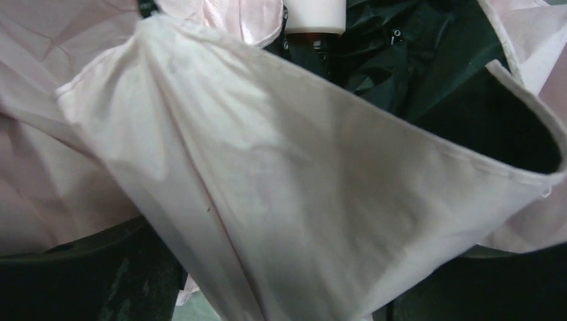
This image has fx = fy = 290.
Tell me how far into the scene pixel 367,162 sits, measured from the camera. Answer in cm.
6.1 centimeters
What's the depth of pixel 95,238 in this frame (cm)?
8.3 centimeters
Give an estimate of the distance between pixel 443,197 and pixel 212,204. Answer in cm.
5.2 centimeters
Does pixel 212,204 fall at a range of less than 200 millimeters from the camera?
Yes
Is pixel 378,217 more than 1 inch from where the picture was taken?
Yes
